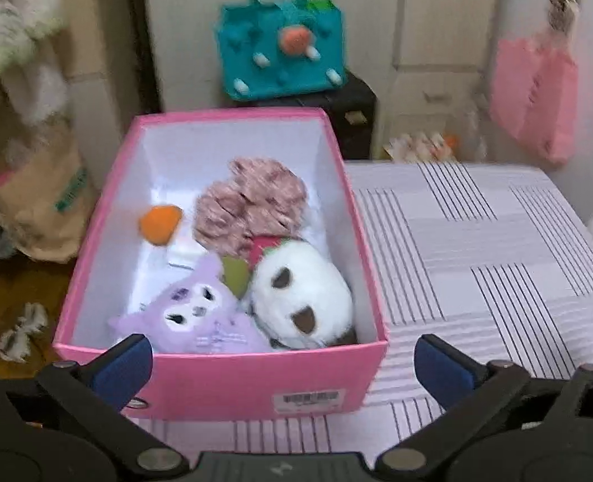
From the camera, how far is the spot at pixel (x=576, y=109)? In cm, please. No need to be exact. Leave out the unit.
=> 84
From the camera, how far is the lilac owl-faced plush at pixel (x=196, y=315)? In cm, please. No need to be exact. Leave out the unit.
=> 31
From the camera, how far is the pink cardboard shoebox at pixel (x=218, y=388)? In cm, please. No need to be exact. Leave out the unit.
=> 26
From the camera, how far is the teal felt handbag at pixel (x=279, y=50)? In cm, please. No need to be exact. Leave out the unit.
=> 89
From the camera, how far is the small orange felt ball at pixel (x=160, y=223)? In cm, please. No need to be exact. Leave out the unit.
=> 42
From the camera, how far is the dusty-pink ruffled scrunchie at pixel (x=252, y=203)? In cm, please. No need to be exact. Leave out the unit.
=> 40
